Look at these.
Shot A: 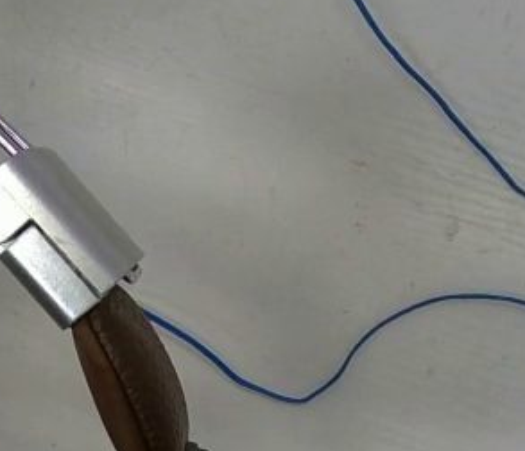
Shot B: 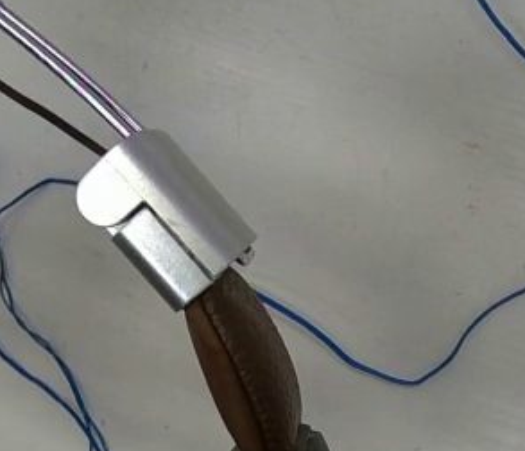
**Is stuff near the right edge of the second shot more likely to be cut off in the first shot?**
No

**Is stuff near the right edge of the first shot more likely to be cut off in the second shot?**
Yes

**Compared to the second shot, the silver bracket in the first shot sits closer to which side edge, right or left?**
Left

